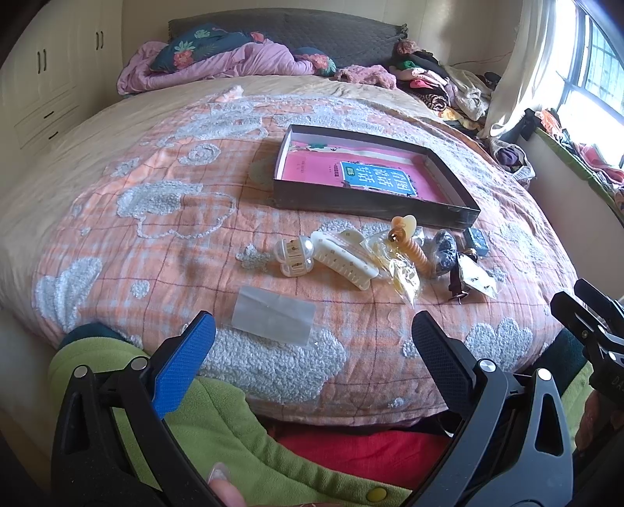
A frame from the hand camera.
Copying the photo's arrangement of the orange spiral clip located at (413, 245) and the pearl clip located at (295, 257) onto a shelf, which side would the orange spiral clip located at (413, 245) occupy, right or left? right
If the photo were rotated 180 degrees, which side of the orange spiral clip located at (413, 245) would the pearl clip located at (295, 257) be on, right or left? right
